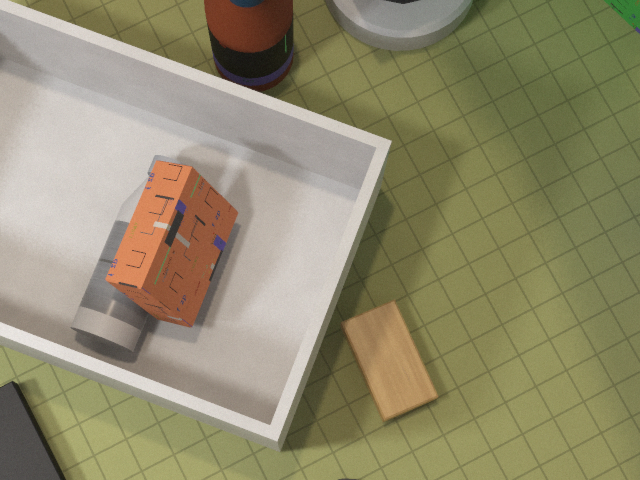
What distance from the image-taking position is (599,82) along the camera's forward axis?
98.7 cm

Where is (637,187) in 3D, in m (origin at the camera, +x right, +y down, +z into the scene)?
(0.228, -0.038, 0.971)

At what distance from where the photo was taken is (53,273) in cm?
94.9

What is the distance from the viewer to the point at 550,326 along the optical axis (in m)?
0.949

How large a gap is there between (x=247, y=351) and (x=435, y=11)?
274 millimetres

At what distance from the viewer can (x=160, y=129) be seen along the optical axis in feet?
3.188

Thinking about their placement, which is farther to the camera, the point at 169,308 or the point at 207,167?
the point at 207,167

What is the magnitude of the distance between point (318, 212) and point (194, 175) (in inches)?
4.59

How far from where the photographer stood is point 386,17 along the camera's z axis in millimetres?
958

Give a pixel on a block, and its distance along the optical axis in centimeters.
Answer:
(388, 360), 92.2 centimeters

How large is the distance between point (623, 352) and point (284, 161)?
0.898ft

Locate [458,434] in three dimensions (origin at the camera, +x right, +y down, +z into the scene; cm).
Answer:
(9.5, 13.4, 93.3)

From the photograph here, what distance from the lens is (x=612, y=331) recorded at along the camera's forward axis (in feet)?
3.114

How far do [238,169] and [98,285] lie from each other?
135 millimetres

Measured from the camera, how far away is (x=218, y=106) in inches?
35.19

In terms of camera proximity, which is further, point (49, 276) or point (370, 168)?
point (49, 276)

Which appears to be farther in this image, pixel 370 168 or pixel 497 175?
pixel 497 175

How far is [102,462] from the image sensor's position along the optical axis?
92.5cm
